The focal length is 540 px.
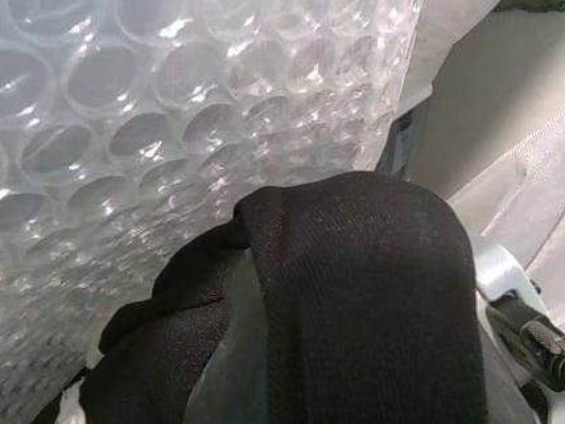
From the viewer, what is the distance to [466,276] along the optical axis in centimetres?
6.5

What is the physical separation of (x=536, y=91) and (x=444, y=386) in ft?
1.623

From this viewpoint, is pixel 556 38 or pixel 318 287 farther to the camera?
pixel 556 38

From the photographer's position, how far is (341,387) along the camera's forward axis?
5.6 centimetres

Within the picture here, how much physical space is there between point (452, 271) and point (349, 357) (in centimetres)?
1.7

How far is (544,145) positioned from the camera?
43.9 centimetres

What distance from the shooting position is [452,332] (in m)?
0.060

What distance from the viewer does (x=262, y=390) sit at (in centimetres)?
6.3

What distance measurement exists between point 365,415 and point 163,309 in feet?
0.209

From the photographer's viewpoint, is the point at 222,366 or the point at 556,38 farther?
the point at 556,38

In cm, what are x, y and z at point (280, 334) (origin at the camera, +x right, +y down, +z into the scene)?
(0.0, 1.4, 6.1)

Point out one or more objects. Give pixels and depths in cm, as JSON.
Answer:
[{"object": "black garment", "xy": [347, 345], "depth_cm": 5.7}]

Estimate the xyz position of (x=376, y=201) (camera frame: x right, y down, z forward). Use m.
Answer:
(0.012, -0.001, 0.068)

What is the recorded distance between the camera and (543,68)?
0.482 metres

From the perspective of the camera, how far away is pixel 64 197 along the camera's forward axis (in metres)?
0.083

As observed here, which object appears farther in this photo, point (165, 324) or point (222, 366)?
point (165, 324)

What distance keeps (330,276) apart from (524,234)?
0.447 m

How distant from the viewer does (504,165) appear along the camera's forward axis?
46.6 cm
